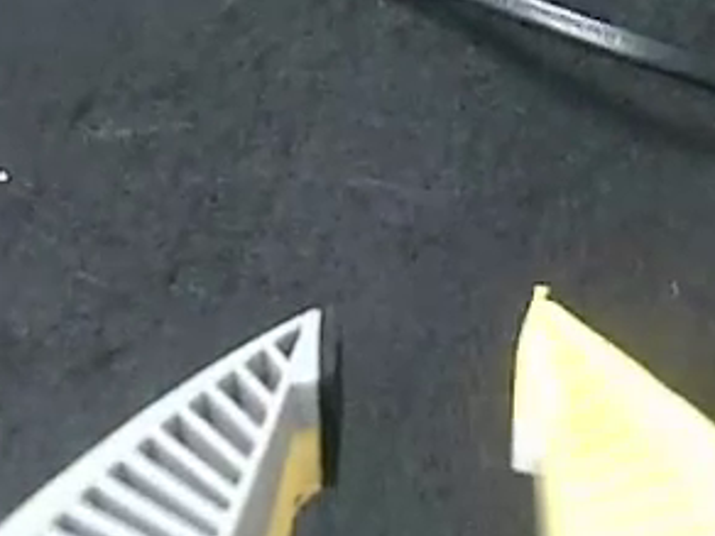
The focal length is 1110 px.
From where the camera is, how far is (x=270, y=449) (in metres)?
0.109

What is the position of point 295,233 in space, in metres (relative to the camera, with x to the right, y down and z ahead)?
(-0.011, -0.006, 0.190)

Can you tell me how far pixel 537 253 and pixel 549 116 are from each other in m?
0.024

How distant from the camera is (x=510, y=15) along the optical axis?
0.635 ft

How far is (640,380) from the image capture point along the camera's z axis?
0.118 meters

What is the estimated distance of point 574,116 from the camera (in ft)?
0.618

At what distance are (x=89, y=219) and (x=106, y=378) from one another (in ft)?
0.092

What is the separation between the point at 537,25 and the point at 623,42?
15mm

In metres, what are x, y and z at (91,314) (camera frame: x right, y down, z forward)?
(-0.045, 0.008, 0.191)

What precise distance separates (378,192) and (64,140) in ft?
0.189

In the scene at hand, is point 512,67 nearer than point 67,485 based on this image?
No

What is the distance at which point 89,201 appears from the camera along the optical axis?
0.196 m

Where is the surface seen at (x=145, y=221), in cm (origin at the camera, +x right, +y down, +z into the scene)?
(-3.7, -0.8, 19.4)

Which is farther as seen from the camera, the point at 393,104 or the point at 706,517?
the point at 393,104

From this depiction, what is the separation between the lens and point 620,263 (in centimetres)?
18.1

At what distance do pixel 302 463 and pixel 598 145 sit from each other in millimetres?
93

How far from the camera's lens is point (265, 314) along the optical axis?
0.614 ft

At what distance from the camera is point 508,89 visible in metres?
0.191

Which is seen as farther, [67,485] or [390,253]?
[390,253]

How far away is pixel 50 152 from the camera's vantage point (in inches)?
7.85

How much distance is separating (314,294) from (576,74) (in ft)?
0.194
